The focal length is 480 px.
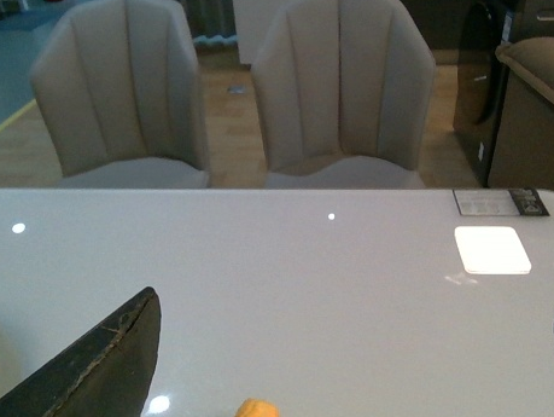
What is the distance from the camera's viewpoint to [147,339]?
95 millimetres

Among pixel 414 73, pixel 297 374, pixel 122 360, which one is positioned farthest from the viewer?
pixel 414 73

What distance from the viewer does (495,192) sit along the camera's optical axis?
0.78 meters

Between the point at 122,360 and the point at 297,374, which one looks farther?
the point at 297,374

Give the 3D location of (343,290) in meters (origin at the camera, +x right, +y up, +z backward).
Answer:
(0.086, -0.106, -0.617)

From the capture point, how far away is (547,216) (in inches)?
28.10

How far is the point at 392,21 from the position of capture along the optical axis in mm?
1125

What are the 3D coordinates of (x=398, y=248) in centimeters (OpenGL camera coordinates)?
(17.5, -5.7, -67.7)

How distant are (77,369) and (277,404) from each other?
0.43 m

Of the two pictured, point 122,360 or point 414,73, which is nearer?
point 122,360

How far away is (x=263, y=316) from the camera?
0.59 metres

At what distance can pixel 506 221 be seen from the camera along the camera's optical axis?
71.1 cm

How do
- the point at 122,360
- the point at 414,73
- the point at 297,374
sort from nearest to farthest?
the point at 122,360, the point at 297,374, the point at 414,73

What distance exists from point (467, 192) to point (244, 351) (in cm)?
46.5

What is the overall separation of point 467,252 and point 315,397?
31.7 cm

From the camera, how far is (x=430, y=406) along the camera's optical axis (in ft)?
1.53

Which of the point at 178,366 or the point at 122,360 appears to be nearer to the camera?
the point at 122,360

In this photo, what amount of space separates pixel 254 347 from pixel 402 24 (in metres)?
0.89

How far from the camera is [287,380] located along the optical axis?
50.2cm

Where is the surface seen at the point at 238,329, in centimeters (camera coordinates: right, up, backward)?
(-4.4, -14.2, -57.3)

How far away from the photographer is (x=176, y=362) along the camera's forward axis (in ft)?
1.75

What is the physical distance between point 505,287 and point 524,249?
0.297ft
